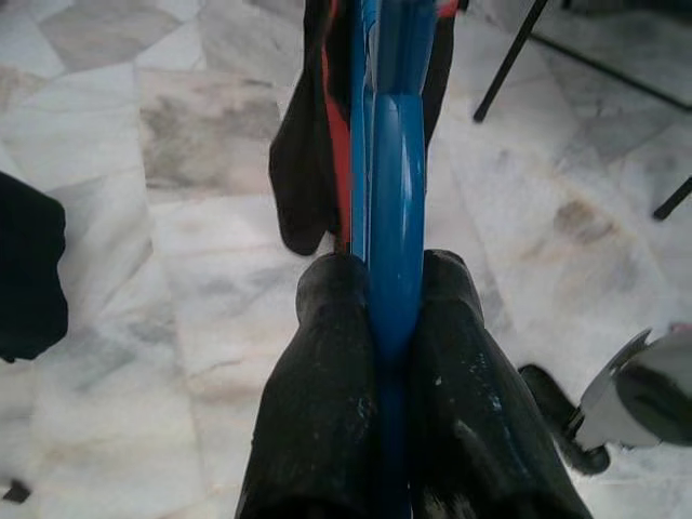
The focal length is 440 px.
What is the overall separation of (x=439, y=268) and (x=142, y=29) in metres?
1.23

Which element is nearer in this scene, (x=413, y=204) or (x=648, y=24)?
(x=413, y=204)

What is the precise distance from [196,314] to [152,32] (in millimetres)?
714

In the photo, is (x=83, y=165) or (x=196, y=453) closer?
(x=196, y=453)

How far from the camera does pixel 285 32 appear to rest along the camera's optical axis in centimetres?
103.2

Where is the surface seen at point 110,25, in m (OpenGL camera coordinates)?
(-0.576, 0.564, -1.058)

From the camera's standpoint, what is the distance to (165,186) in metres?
0.89

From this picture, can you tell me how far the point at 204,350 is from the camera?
30.64 inches

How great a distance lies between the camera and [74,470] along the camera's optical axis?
722 mm

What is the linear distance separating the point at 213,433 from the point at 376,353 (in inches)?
30.00

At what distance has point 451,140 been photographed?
0.93m

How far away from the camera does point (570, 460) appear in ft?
2.23

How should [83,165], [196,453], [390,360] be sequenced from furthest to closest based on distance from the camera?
[83,165]
[196,453]
[390,360]

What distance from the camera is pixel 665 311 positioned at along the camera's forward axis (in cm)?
79.7

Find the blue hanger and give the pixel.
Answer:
(391,216)

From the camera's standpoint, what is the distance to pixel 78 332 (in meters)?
0.79

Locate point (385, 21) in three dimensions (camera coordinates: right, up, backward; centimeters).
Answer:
(0.6, 3.6, -6.6)

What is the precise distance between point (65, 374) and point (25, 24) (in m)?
0.88
